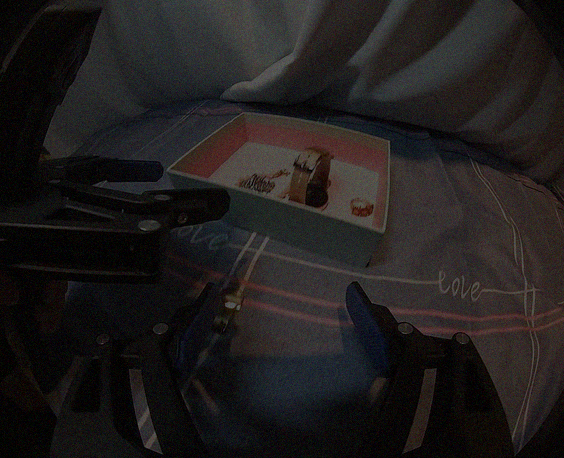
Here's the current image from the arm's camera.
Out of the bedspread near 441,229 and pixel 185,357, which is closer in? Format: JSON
{"result": "pixel 185,357"}

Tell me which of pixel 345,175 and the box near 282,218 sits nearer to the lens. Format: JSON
{"result": "box near 282,218"}

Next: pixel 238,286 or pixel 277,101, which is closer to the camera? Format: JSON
{"result": "pixel 238,286"}

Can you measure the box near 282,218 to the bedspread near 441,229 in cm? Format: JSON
{"result_cm": 16}

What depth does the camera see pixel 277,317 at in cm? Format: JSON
{"result_cm": 14}

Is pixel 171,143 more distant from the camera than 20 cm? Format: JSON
{"result": true}

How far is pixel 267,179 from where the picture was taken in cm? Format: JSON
{"result_cm": 25}

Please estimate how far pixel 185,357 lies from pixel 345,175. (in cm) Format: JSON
{"result_cm": 24}

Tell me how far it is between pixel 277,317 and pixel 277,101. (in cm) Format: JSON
{"result_cm": 38}

